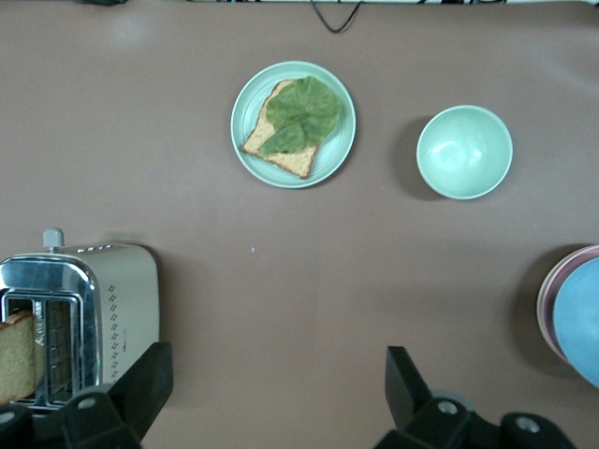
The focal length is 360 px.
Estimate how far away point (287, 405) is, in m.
0.615
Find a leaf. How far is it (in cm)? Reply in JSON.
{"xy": [294, 123], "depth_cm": 56.3}
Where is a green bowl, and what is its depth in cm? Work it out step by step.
Location: (464, 151)
Edge pixels: (430, 186), (499, 118)
Span in pixels = sqrt((499 - 430)^2 + (186 - 118)^2) = 97 px
Real span ≈ 13.8 cm
Distance = focal length * real span / span in pixels = 360 * 13.8 / 97 = 51.2 cm
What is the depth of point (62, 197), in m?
0.635
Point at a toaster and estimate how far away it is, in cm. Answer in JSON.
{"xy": [84, 318], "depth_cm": 45.5}
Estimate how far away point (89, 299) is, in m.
0.454
